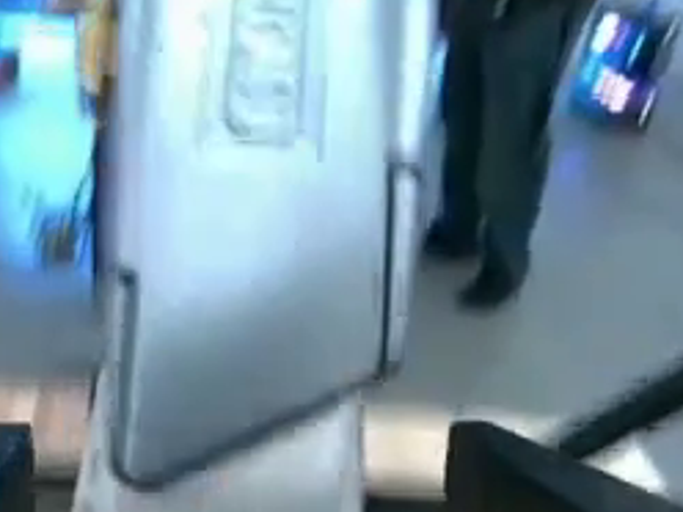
(1) How far back from the lens is the point at column 516, row 45 in centimeters? No need to be exact. Leave out the unit.
Solution: 250
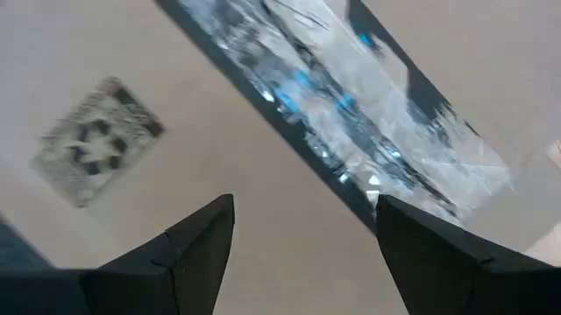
(2) How far back from the lens is the point at column 100, row 164 in centimeters? No need to be exact. Leave out the unit.
Solution: 23
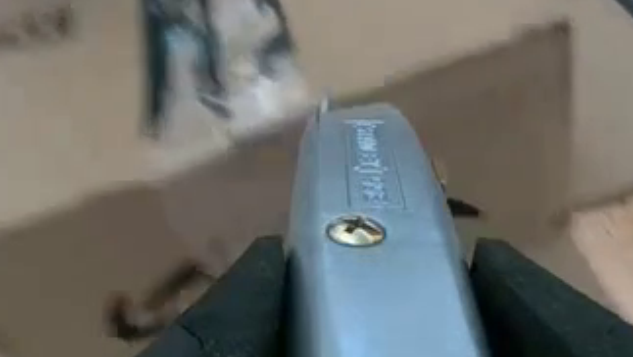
(3) How far back from the lens is the point at column 377, row 177 in centimeters? No need to be exact. Leave out the unit.
Solution: 10
